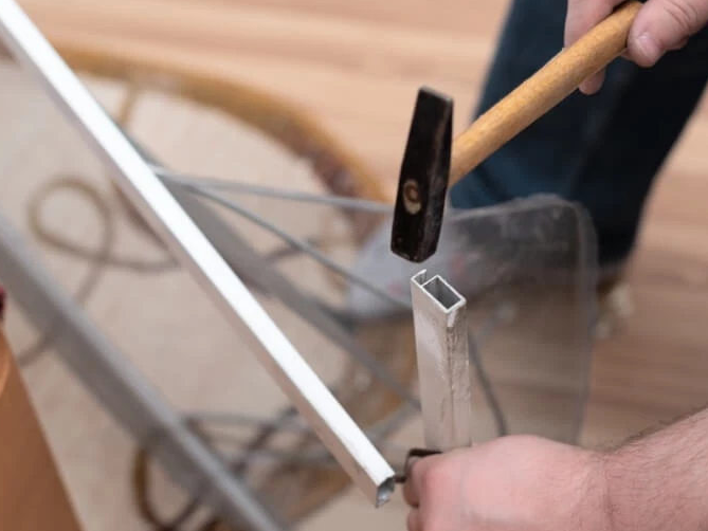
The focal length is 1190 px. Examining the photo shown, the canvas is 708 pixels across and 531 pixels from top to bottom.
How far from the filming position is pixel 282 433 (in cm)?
97

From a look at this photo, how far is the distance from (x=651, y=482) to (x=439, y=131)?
192 mm

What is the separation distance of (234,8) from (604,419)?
700 mm

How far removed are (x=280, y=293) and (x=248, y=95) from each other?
1.94 ft

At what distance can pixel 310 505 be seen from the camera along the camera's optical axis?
0.96 metres

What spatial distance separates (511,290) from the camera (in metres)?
0.68

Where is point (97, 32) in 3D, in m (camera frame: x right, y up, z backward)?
(-0.30, 0.27, -1.41)

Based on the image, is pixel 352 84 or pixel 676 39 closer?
pixel 676 39

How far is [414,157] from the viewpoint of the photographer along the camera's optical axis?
0.46m

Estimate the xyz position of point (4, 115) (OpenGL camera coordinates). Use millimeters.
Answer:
(-259, 111, -896)

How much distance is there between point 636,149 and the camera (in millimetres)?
956

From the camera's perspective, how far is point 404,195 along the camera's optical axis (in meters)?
0.47

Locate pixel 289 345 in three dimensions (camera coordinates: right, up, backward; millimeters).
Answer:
(-31, -39, -582)

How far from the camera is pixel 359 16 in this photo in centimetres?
141

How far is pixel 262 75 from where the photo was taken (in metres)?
1.34

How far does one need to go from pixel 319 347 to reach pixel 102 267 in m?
0.37

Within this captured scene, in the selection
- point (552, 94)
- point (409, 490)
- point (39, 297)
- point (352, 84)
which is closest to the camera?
point (552, 94)

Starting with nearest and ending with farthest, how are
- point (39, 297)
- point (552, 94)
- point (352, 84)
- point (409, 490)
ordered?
point (552, 94), point (409, 490), point (39, 297), point (352, 84)

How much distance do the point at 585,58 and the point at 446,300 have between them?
0.13 m

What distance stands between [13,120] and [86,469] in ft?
1.01

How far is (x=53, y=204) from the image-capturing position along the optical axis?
3.36ft

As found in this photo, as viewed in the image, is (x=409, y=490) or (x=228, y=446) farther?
(x=228, y=446)
